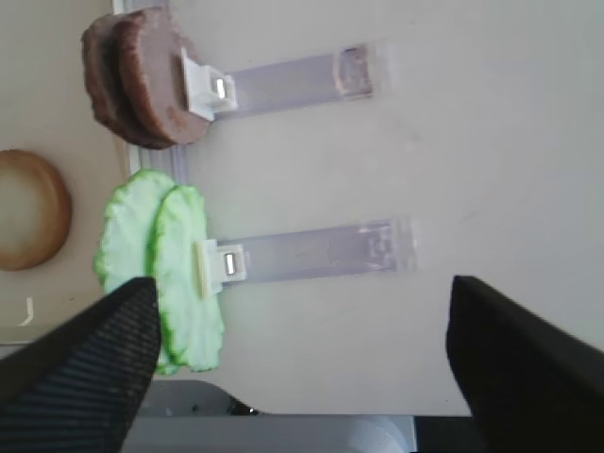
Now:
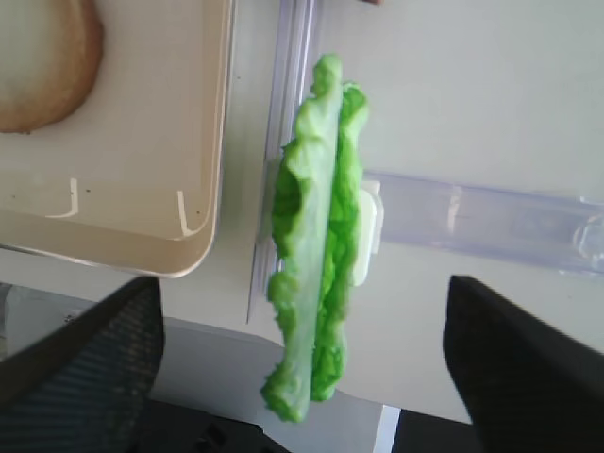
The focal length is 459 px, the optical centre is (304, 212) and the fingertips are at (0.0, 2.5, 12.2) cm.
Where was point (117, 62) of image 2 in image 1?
[80, 215]
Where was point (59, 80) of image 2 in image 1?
[46, 231]
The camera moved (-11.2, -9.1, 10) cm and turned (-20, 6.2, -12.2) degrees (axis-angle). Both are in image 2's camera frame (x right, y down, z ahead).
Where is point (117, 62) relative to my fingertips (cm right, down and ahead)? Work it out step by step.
Same point in image 1: (80, 215)
Lens distortion: small
With the camera's turn undone = (80, 215) rotated by (20, -6.2, 12.2) degrees = (16, -19)
Parallax in x = 16 - 117 = -101 px
Pixels from centre = 16 - 304 = -288 px
Depth = (focal length * move right - pixels from centre * move ahead) / parallax = (459 * (-11.2) - (-288) * 10) / (-101) = (-5140.8 - (-2880)) / (-101) = -2260.8 / (-101) = 22.4 cm
Right of the camera: about -9.0 cm
Down from the camera: about -7.2 cm
From the fingertips = (right, down, depth) - fingertips = (-9.0, -7.2, 22.4) - (0.0, 2.5, 12.2) = (-9.0, -9.7, 10.2) cm
Between the fingers? no
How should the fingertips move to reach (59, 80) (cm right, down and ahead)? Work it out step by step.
Same point in image 1: (46, 231)
Lens distortion: small
With the camera's turn undone = (46, 231) rotated by (20, -6.2, 12.2) degrees = (-26, -9)
Parallax in y = -9 - 80 = -89 px
Pixels from centre = -9 - 212 = -221 px
Depth = (focal length * move down - pixels from centre * move ahead) / parallax = (459 * (-9.1) - (-221) * 10) / (-89) = (-4176.9 - (-2210)) / (-89) = -1966.9 / (-89) = 22.1 cm
Right of the camera: about -11.6 cm
Down from the camera: about -6.2 cm
From the fingertips = (right, down, depth) - fingertips = (-11.6, -6.2, 22.1) - (0.0, 2.5, 12.2) = (-11.6, -8.7, 9.9) cm
Between the fingers? no
